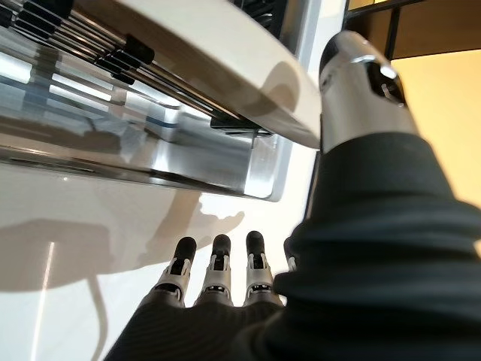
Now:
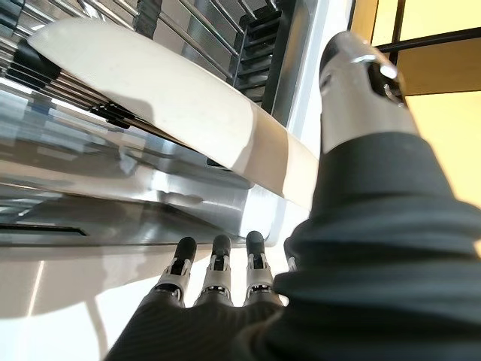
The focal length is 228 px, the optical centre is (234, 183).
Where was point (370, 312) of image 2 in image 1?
on the gripper
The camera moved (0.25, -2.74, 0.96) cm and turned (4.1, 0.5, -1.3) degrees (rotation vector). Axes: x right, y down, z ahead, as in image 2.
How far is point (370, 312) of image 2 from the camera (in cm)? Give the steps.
Same point in image 1: it moves with the camera, so can't triangulate
Estimated depth: about 4.6 cm
